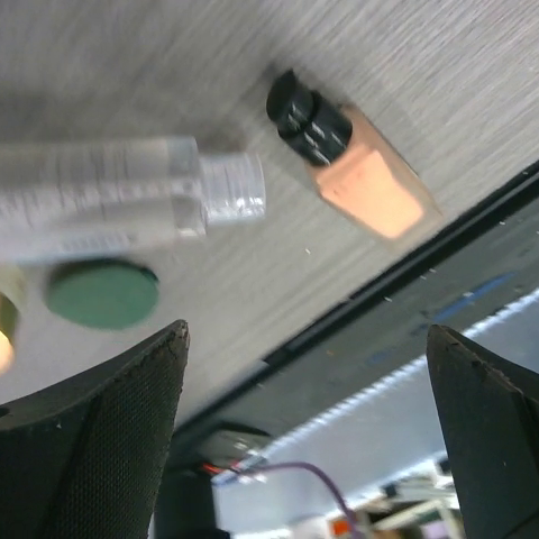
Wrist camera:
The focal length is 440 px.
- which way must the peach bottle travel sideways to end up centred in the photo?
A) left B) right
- A
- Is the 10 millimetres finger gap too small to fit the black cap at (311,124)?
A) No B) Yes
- B
